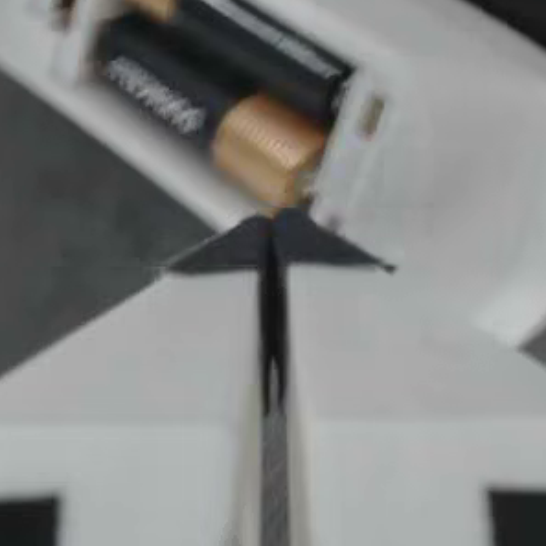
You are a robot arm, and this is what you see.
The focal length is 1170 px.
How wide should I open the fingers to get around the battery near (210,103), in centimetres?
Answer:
Roughly 1.3 cm.
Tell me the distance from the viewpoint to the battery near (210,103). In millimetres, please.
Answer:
Close to 177 mm.
